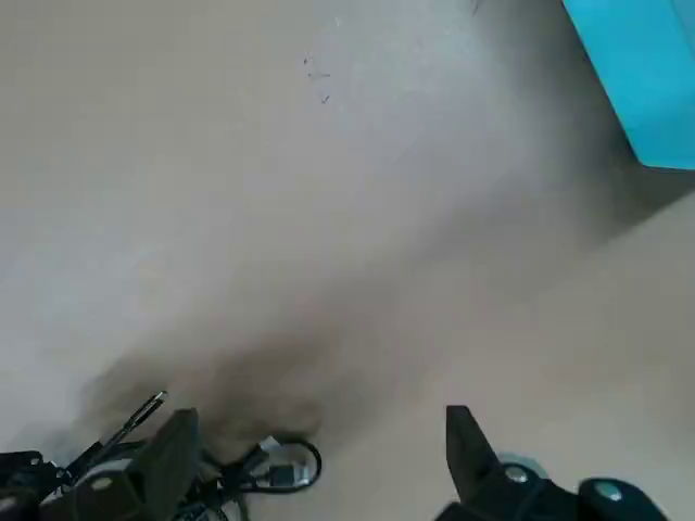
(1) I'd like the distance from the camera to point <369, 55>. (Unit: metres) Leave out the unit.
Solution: 0.286
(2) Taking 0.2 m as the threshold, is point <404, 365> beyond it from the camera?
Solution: yes
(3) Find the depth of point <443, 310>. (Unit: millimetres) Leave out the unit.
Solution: 318
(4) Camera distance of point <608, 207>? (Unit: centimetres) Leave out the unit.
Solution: 30.4
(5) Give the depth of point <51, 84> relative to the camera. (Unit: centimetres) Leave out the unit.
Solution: 29.0
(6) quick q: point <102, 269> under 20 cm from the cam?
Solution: no
